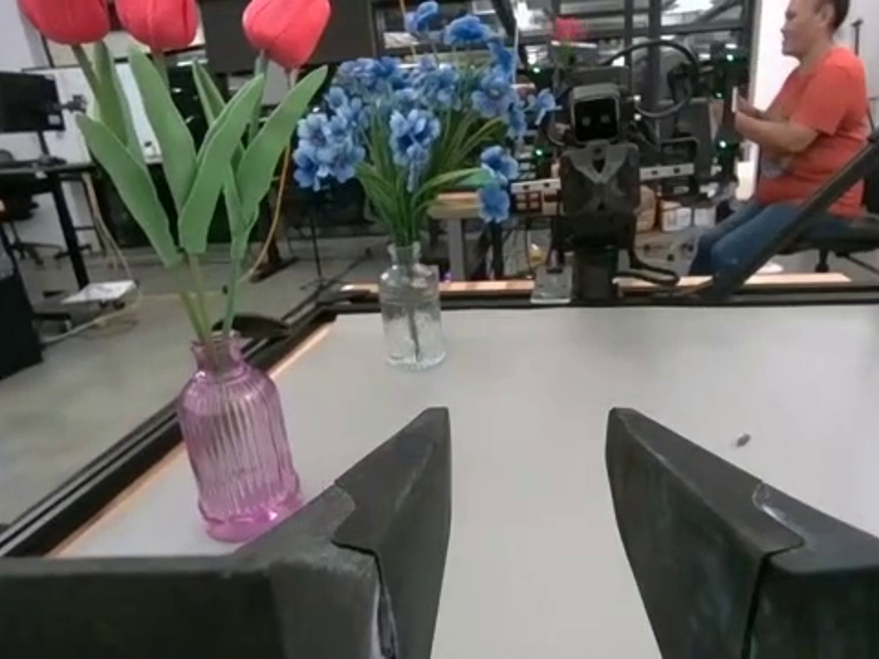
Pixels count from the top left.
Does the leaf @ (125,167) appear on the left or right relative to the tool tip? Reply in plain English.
I'm going with left.
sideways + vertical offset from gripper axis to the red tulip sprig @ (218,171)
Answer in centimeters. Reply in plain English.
Move 14.3cm left and 3.1cm up.
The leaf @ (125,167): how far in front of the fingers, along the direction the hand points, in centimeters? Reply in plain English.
Something like 20.3cm.
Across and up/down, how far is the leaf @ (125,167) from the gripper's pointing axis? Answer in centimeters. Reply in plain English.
It's 18.3cm left and 3.4cm up in the gripper's frame.
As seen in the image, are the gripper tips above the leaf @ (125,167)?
No.
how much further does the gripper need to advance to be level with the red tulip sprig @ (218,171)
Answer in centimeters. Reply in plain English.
21.7cm more.
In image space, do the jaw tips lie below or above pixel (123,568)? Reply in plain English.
The jaw tips appear above pixel (123,568) in the photo.
